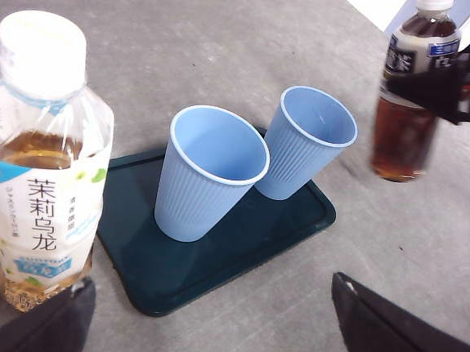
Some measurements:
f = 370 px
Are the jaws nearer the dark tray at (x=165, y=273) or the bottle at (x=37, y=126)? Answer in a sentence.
Weighing the dark tray against the bottle at (x=37, y=126), the one closer to the hand is the bottle.

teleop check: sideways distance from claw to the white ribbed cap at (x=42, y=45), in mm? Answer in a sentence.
Taken left-right from the claw, the white ribbed cap at (x=42, y=45) is located 63 millimeters to the left.

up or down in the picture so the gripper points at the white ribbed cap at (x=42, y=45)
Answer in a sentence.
To aim directly at the white ribbed cap at (x=42, y=45), the end effector must shift, in its own camera frame, up.

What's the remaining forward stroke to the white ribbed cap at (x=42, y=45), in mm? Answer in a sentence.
Counting only the direction the gripper points, the white ribbed cap at (x=42, y=45) is ahead of the jaw tips by 40 millimeters.

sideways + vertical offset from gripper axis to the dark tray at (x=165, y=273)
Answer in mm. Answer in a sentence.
To line the gripper up with the dark tray at (x=165, y=273) in its own frame, it should move 44 millimeters to the left and 107 millimeters down.

